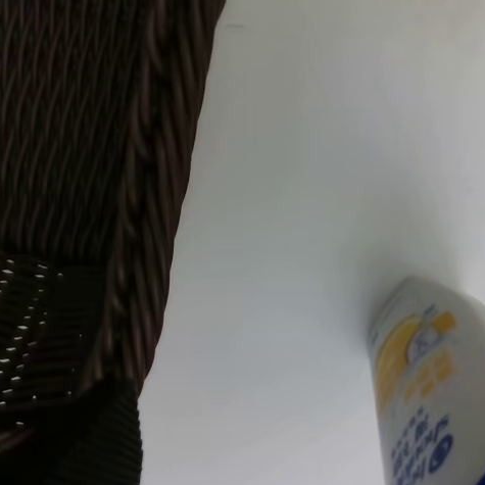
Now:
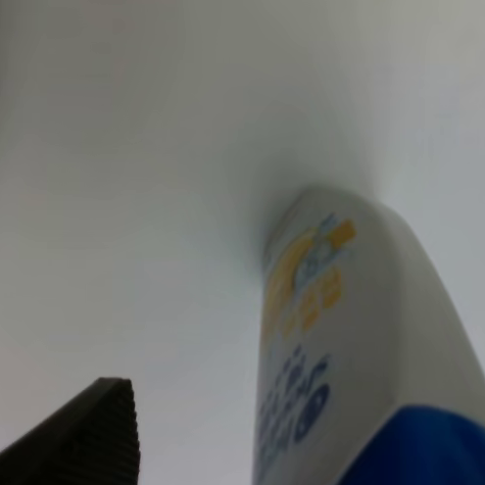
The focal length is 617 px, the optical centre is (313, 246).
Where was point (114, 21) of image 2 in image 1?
[271, 160]
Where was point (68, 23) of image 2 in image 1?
[238, 162]
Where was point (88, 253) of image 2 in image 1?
[235, 327]
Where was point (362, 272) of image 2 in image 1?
[467, 354]
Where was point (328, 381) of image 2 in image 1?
[451, 432]
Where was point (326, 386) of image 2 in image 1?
[450, 436]
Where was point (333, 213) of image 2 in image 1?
[433, 304]
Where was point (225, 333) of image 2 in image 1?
[335, 393]
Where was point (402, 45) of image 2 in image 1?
[484, 174]
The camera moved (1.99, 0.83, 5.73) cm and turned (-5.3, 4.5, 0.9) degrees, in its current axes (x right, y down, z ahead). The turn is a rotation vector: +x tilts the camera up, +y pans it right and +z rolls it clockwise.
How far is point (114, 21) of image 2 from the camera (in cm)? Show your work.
Same point in image 1: (271, 160)
Lens distortion: small
Corrected for the turn = (271, 160) rotated by (5.3, -4.5, -0.9) degrees = (219, 101)
Shift in x = 219 − 114 = 105 px
Pixels from centre = 219 − 313 = -94 px
Depth = (focal length × move right − pixels from centre × move ahead) / shift = (617 × 1.99 − (-94) × 5.73) / 105 = (1227.83 − (-538.62)) / 105 = 1766.45 / 105 = 16.8 cm
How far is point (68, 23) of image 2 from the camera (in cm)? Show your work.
Same point in image 1: (238, 162)
Lens distortion: small
Corrected for the turn = (238, 162) rotated by (5.3, -4.5, -0.9) degrees = (185, 103)
Shift in x = 185 − 68 = 117 px
Pixels from centre = 185 − 313 = -128 px
Depth = (focal length × move right − pixels from centre × move ahead) / shift = (617 × 1.99 − (-128) × 5.73) / 117 = (1227.83 − (-733.44)) / 117 = 1961.27 / 117 = 16.8 cm
